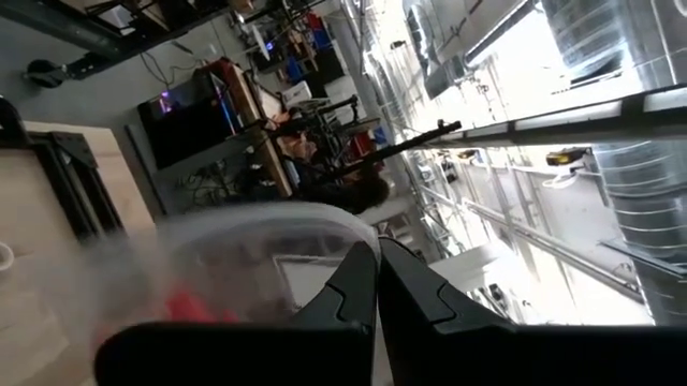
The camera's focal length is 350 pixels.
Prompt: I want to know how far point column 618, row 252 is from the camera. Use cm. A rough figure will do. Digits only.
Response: 296

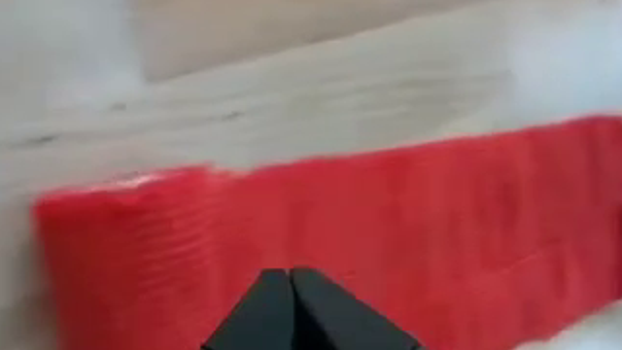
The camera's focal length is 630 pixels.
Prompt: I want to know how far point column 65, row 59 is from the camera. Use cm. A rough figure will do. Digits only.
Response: 15

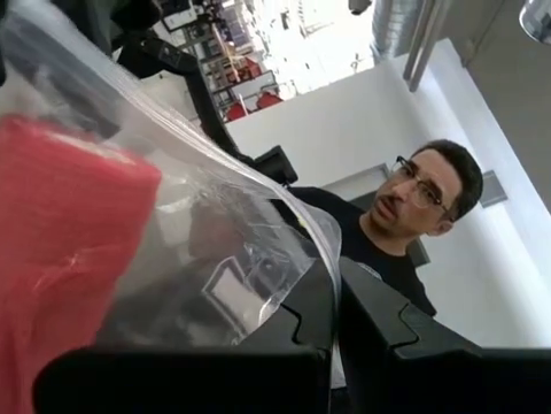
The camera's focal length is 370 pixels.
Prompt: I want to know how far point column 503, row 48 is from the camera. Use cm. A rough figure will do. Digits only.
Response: 215

